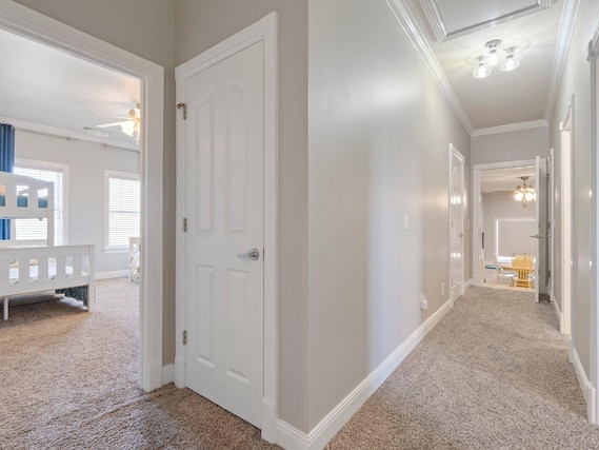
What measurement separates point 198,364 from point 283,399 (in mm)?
692

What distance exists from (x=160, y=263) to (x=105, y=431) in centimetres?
90

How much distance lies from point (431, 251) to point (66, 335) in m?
3.62

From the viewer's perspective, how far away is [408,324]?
2.52 m

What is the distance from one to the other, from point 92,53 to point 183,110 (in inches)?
20.6

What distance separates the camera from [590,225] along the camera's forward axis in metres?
1.73

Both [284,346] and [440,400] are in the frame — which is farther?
[440,400]

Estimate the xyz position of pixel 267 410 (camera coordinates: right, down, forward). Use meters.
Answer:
(-0.15, 0.91, 1.50)

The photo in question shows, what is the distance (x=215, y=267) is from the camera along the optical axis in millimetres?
1787

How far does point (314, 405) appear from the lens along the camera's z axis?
4.67ft

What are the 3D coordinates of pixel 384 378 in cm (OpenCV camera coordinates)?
(58, 105, 208)

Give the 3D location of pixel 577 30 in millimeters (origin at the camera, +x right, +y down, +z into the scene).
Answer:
(2104, -1473, 2303)

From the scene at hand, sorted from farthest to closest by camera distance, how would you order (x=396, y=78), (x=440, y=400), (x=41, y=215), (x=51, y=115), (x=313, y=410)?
(x=51, y=115) > (x=41, y=215) > (x=396, y=78) > (x=440, y=400) > (x=313, y=410)

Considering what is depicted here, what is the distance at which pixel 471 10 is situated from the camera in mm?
2289

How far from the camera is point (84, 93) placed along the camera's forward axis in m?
3.82

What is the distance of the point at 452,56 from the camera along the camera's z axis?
117 inches

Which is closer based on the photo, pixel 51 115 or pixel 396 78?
pixel 396 78

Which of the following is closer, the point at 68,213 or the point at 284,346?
the point at 284,346

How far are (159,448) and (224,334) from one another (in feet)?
1.86

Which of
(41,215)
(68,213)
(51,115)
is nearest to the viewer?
(41,215)

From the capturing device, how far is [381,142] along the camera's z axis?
2079 millimetres

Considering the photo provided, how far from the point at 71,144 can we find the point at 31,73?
2459 millimetres

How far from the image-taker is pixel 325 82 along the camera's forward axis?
150cm
